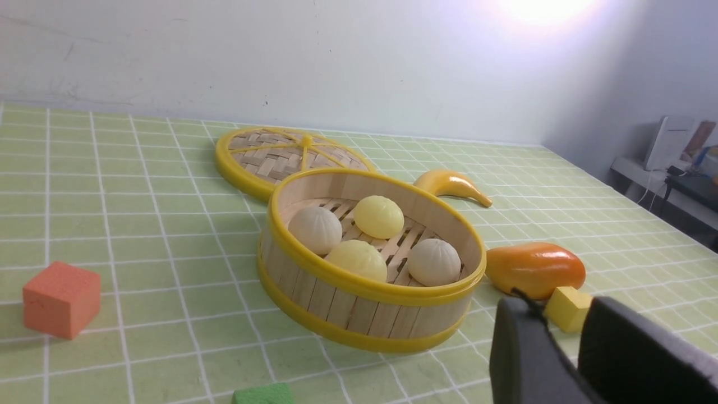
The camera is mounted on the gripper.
Tell me: point 213,44 or point 323,182, which is nearer the camera? Answer: point 323,182
Of point 587,345 and point 220,356, which sits deeper in the scene? Answer: point 220,356
Distance of point 162,280 from the lens (mm)? No need to be exact. Answer: 429
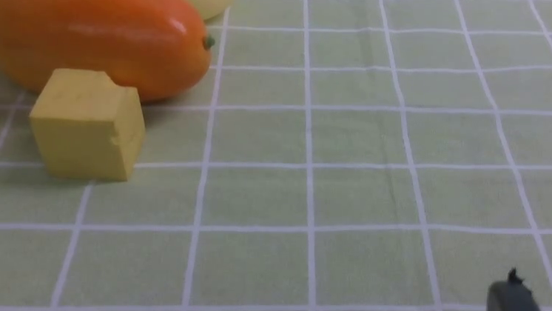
Tell me: point 28,225 or point 345,50, which is nearer the camera? Answer: point 28,225
Of point 518,47 and point 378,221, which sits deeper in the scene? Answer: point 518,47
Distance of point 329,173 from the lens (mm)? No need to be exact. Answer: 309
